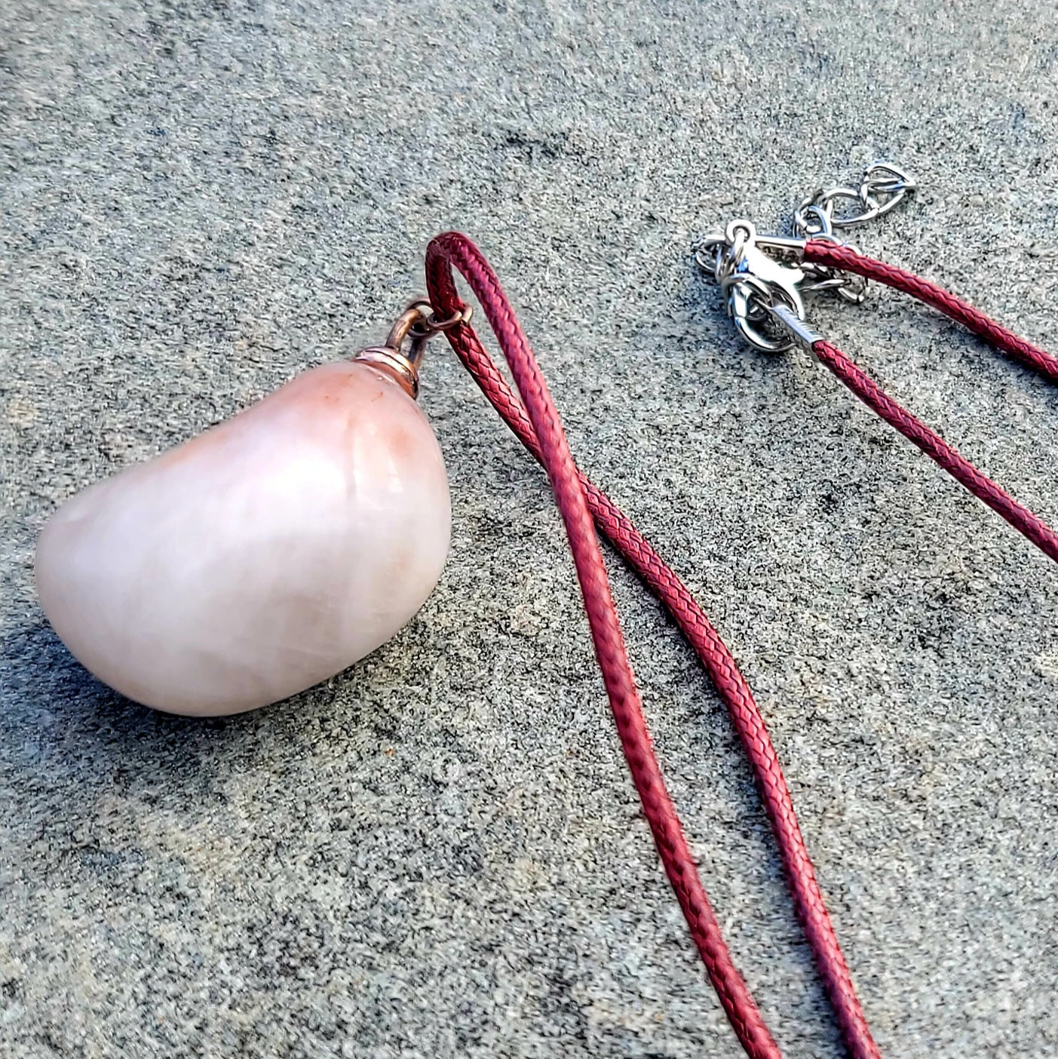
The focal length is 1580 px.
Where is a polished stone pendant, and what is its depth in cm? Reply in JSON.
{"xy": [256, 545], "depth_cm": 11.2}
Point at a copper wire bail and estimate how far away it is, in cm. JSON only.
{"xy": [415, 341], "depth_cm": 12.7}
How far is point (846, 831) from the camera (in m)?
0.121
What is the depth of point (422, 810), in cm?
12.0
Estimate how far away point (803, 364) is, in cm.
14.3
